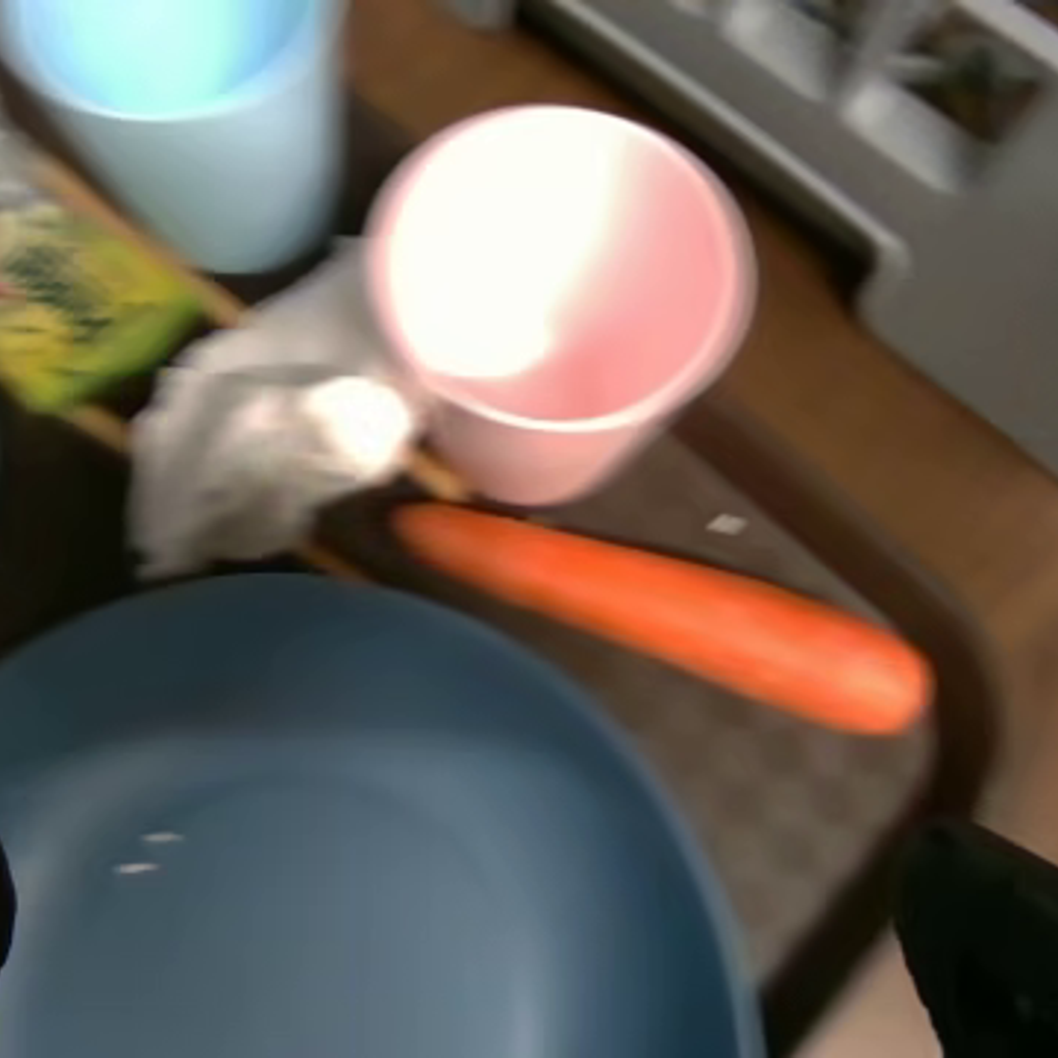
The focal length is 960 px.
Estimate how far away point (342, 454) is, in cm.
23.8
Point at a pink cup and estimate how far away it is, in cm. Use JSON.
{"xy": [562, 263], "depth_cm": 23.4}
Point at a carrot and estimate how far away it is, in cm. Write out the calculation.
Position in the image: (753, 636)
Edges: (400, 508), (924, 701)
Size in pixels = sqrt((924 - 400)^2 + (701 - 508)^2) = 558 px
Actual size ≈ 14.1 cm
Depth = focal length * actual size / size in pixels = 960 * 14.1 / 558 = 24.3 cm
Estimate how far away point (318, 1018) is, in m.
0.23
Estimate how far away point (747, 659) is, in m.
0.23
